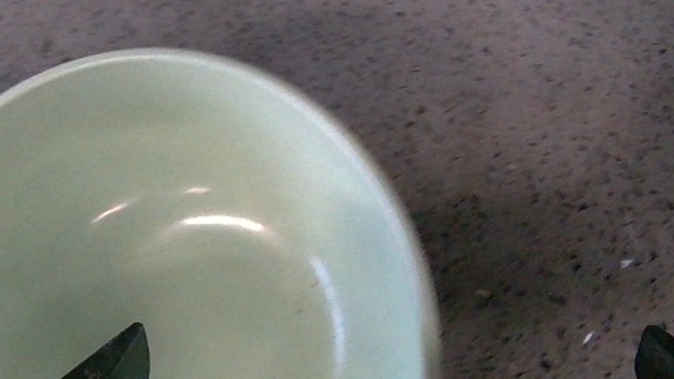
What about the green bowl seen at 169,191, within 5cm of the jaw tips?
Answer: No
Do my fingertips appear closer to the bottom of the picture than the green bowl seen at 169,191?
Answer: Yes
